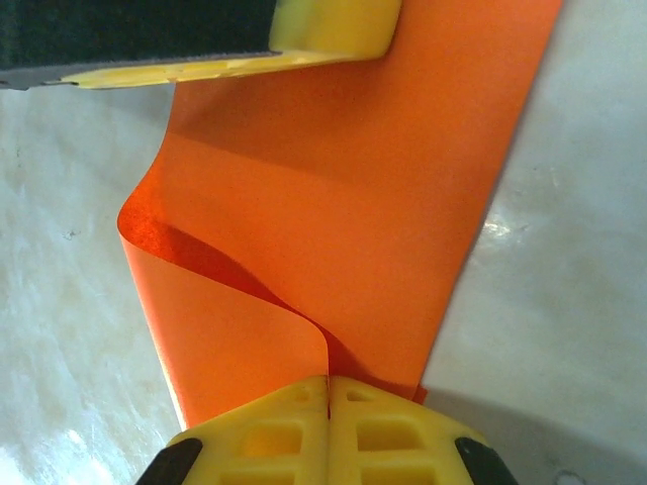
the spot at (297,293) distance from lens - 3.9 in
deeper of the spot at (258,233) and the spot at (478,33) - The spot at (258,233)
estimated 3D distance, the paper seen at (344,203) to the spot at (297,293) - 1.0 in
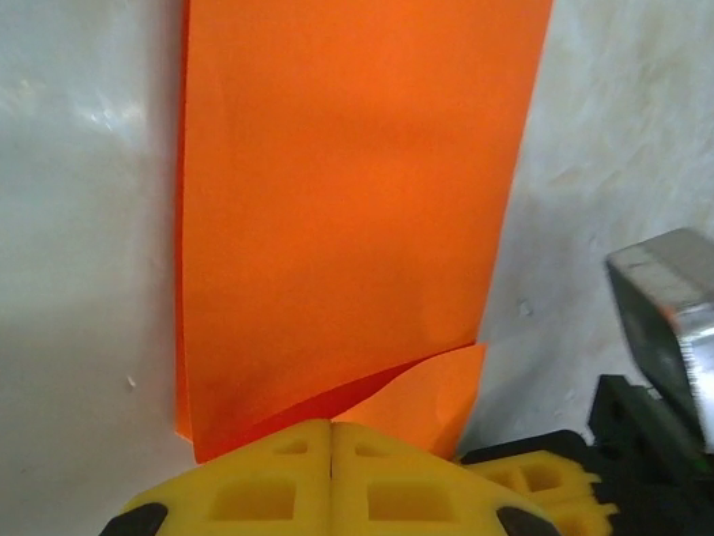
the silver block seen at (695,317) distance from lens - 4.7 in
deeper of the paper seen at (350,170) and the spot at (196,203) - The paper seen at (350,170)
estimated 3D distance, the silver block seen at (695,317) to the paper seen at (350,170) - 3.2 in
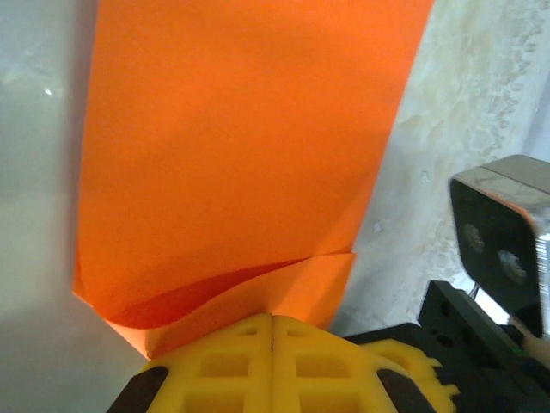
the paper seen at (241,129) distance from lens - 2.6 in
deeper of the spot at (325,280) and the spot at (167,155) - The spot at (325,280)
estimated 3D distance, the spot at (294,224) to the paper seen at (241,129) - 1.3 in
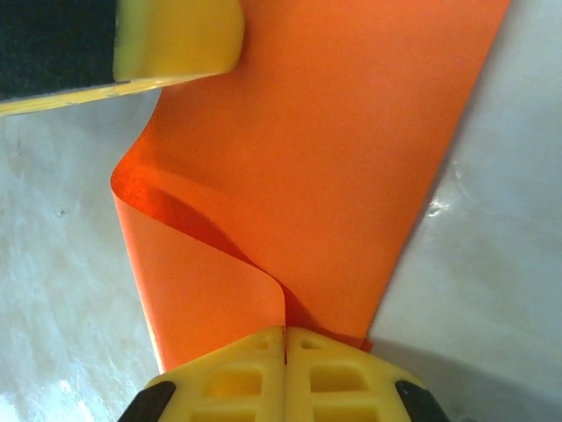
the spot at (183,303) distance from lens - 4.5 in
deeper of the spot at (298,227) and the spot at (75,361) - The spot at (75,361)
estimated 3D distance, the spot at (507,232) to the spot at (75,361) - 6.9 in
